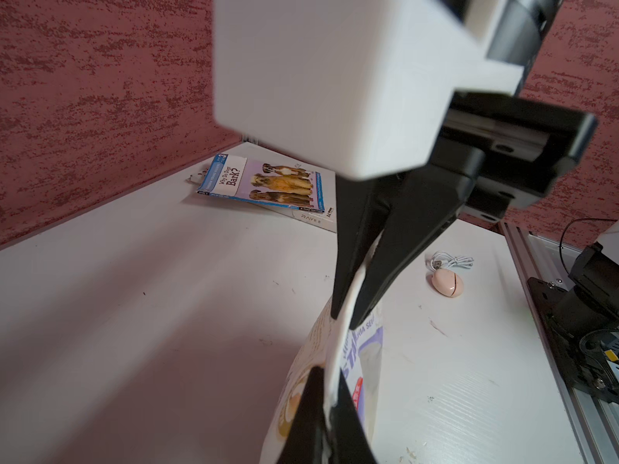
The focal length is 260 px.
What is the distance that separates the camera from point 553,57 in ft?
1.535

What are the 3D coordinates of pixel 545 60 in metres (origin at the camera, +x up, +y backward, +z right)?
(0.312, -0.475, 0.459)

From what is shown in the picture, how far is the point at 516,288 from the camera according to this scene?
451 mm

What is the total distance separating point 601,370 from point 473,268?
8.02 inches

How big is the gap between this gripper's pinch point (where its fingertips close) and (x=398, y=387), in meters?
0.244

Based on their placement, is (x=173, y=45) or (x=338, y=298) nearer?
(x=338, y=298)

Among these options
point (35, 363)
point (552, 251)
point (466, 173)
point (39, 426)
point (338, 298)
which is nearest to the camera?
point (466, 173)

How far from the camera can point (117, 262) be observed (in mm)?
365

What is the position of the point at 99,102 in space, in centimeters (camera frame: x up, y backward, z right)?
(19.0, -42.8, -32.6)

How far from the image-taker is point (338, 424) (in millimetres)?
67

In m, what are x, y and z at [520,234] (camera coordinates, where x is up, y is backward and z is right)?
(-0.005, -0.607, 0.519)

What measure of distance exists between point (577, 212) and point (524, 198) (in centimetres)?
70.9

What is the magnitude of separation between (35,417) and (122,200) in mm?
317

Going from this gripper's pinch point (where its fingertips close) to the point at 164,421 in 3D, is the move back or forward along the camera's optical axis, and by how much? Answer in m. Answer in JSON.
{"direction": "forward", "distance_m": 0.144}

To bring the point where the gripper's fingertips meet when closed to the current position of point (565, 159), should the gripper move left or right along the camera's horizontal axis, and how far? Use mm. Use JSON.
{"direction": "right", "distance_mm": 76}

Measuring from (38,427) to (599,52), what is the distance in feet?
2.960

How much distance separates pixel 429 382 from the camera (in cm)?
29.8

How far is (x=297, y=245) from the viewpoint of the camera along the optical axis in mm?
446

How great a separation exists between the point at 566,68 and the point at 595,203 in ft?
0.957

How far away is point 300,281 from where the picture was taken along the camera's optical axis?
385 millimetres

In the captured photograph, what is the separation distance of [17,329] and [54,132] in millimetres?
256

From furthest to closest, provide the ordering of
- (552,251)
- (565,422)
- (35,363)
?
(552,251) → (565,422) → (35,363)

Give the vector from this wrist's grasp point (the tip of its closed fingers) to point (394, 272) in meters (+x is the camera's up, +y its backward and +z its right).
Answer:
(0.033, -0.017, 0.031)

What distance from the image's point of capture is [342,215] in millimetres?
119

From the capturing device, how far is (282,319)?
0.334m

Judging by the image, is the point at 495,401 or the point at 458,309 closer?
the point at 495,401

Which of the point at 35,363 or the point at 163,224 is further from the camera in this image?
the point at 163,224
